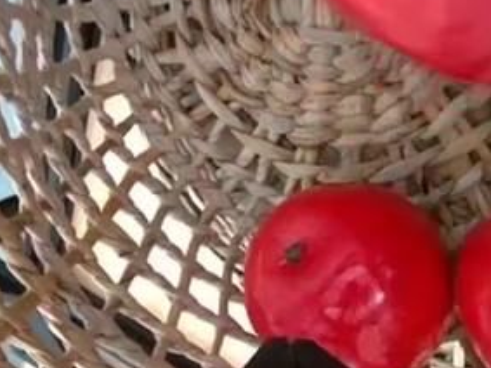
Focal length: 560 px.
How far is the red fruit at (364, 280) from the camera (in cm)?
20.0
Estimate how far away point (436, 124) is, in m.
0.21
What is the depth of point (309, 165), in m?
0.24
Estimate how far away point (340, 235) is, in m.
0.19
